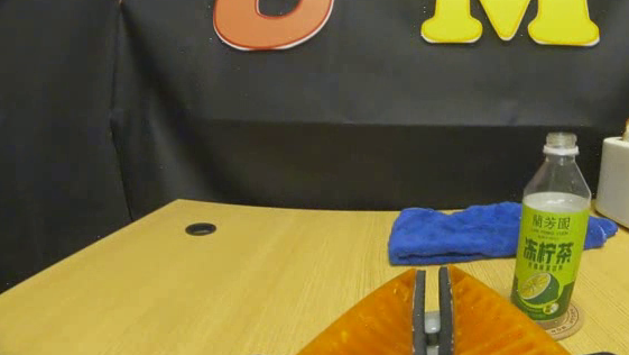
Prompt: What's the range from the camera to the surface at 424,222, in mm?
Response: 503 millimeters

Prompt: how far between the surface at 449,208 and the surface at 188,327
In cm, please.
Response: 48.7 centimeters

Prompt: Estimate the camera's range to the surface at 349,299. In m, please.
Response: 0.373 meters

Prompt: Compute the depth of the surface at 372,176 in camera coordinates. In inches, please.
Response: 25.1 inches

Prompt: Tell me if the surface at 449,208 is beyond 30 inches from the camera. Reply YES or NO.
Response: NO

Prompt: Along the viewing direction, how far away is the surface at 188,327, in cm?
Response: 32.0 centimeters

